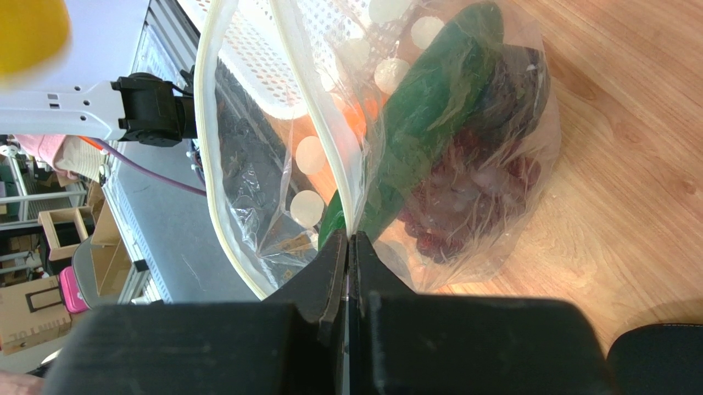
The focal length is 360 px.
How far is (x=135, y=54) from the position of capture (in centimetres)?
73.6

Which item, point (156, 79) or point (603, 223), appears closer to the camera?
point (603, 223)

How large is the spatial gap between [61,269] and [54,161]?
10.918ft

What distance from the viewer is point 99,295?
1.235m

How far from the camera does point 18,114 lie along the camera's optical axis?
361 millimetres

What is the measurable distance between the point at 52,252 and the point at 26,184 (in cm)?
115.9

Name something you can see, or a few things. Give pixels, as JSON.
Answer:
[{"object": "zipper", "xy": [208, 168]}]

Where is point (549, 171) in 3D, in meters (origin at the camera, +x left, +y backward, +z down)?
(-0.159, -0.277, -0.020)

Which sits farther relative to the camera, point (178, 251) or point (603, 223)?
point (178, 251)

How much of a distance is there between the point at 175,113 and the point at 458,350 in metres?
0.527

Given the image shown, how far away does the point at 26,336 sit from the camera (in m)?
2.988

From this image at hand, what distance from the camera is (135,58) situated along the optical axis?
2.428ft

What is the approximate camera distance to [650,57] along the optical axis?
0.235 metres

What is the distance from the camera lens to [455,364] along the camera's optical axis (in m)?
0.030

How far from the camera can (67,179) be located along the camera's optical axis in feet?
12.642

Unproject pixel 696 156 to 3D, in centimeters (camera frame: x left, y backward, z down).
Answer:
(-22.6, -22.7, -2.6)

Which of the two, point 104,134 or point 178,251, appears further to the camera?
point 178,251

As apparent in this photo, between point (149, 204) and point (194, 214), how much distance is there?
0.204 metres
